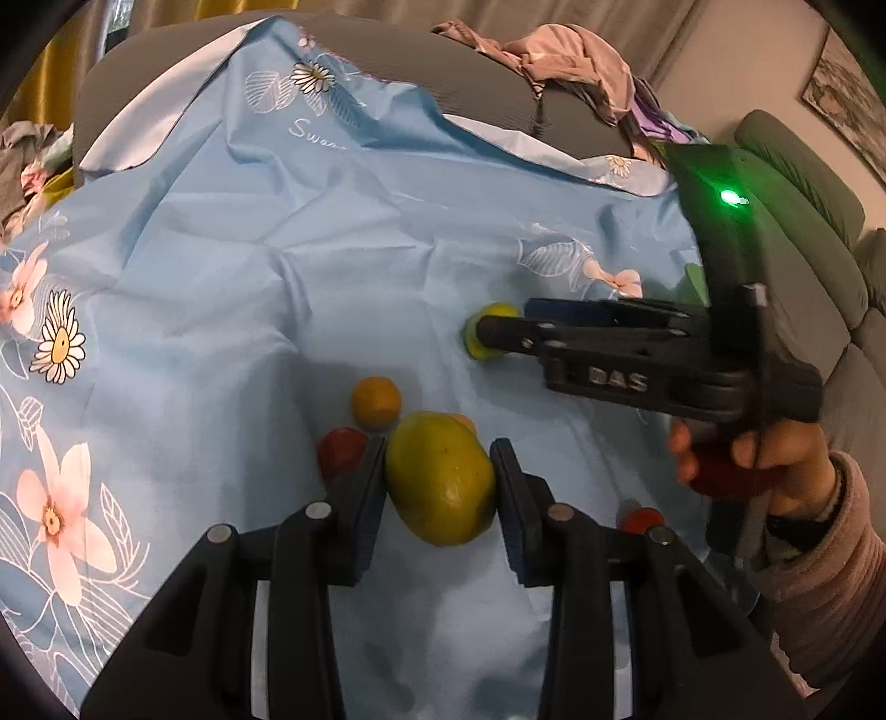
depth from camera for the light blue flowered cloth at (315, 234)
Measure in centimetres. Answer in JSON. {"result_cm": 20.7}
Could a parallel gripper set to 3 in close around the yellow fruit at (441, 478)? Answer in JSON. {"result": true}
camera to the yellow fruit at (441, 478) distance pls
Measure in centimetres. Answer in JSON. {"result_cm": 9.0}
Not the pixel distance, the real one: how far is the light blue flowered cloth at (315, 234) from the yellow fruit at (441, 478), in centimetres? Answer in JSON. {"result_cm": 18.8}
